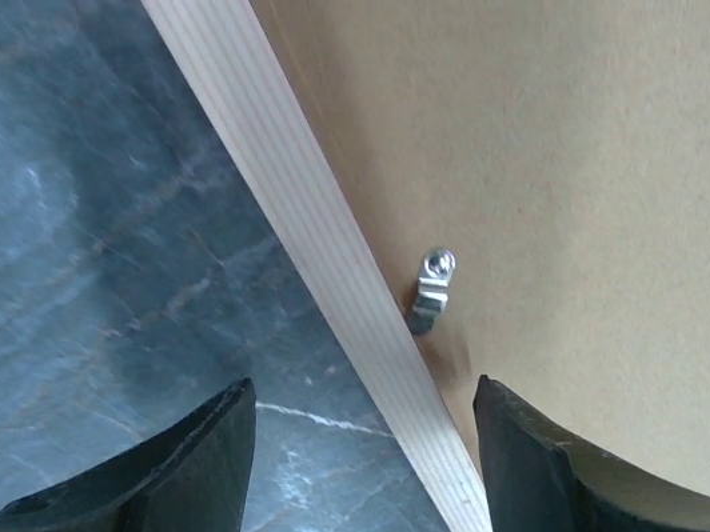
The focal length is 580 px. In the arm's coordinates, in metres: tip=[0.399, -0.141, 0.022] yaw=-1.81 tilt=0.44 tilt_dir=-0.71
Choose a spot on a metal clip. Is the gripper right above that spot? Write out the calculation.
Metal clip: pixel (437, 270)
Going straight down, the gripper lands at: (366, 393)
Gap right in the picture ≈ 0.018 m
Gap up in the picture ≈ 0.032 m
Picture right, in the arm's axes = (cos(yaw), sin(yaw)) = (cos(-1.81), sin(-1.81)) = (-0.237, -0.972)
Picture up, in the arm's axes = (-sin(yaw), cos(yaw)) = (0.972, -0.237)
Move = gap right × picture right + gap up × picture up = 0.018 × (-0.237, -0.972) + 0.032 × (0.972, -0.237) = (0.027, -0.025) m
Goal = tip + move = (0.399, -0.141) + (0.027, -0.025) = (0.426, -0.166) m
Distance to move = √(0.027² + (-0.025)²) = 0.037 m
Lined up (within 0.02 m)? 0.037 ≥ 0.02, so no
